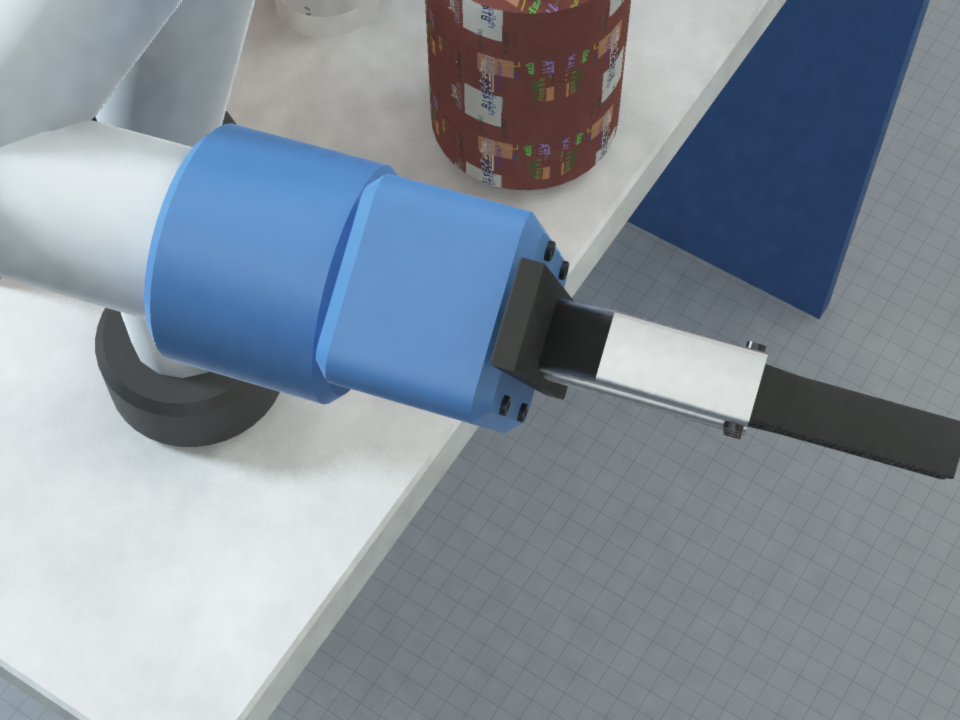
- additional distance the point at (x=641, y=22) beyond the point at (x=614, y=47) (centimetres): 11.3
- distance camera to the point at (x=541, y=715) (centimetres): 138.3
- depth order the point at (x=291, y=114) vs the point at (x=490, y=271) - farther: point at (x=291, y=114)
- estimated depth of the point at (x=848, y=594) (centimetres): 143.5
- camera-to-point at (x=319, y=408) distance (centimetres): 71.1
- distance the point at (x=291, y=114) to the point at (x=641, y=22) (centimetres): 17.7
- Euclidean the point at (x=614, y=47)–the point at (x=541, y=715) (centimetres): 80.2
